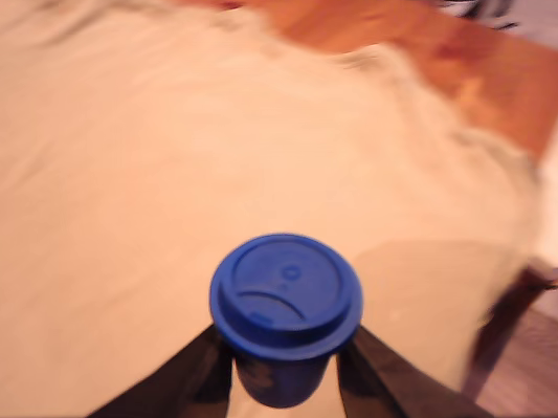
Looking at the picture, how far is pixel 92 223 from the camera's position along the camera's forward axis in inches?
11.53

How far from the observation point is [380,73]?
1.334 ft

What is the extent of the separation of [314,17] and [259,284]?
0.460 metres

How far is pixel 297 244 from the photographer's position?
0.382 feet

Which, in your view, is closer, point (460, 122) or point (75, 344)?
point (75, 344)

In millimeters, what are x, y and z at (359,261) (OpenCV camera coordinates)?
(50, 33, 294)

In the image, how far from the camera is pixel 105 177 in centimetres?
32.1

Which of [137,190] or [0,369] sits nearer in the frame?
[0,369]

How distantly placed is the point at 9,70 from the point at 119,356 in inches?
10.95

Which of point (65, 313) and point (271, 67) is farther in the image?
point (271, 67)

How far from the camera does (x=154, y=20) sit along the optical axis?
1.501ft

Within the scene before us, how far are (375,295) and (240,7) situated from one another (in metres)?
0.326

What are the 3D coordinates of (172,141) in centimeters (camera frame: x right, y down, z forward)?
(-7.9, -5.0, 35.1)

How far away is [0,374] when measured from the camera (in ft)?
0.740

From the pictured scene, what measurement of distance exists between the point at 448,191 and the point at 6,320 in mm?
289

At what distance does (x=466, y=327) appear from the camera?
271mm

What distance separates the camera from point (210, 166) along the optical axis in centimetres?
33.8

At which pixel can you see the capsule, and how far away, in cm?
[286, 307], 10.1 cm

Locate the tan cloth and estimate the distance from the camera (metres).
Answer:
(134, 197), 0.311 metres
